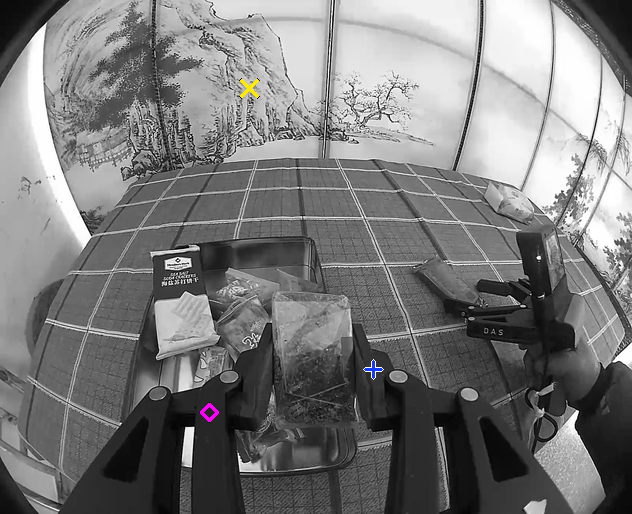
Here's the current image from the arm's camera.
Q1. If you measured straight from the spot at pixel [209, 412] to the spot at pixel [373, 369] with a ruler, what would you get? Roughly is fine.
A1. Just about 6 cm.

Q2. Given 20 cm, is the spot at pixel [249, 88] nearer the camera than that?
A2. No.

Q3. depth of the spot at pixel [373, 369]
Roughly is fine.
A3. It's about 8 cm away.

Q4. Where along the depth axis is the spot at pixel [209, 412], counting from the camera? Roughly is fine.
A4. I'd estimate 6 cm.

